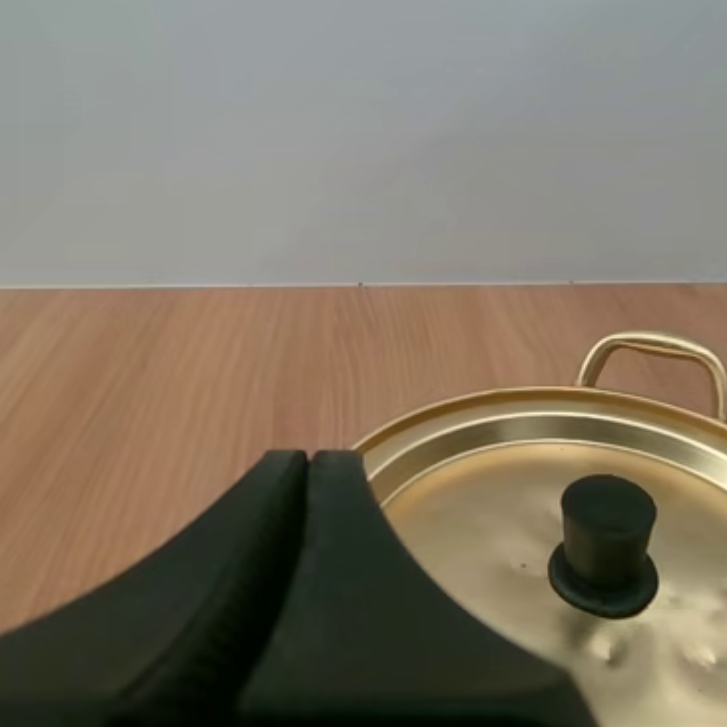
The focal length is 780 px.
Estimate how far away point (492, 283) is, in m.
0.508
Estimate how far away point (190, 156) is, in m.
0.465
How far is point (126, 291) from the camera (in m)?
0.501
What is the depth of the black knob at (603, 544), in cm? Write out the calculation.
Real span: about 3.4 cm
Opposite edges: (603, 475), (603, 616)
Span in pixels = 616 - 475 = 141 px
Depth = focal length * real span / span in pixels = 780 * 3.4 / 141 = 18.8 cm
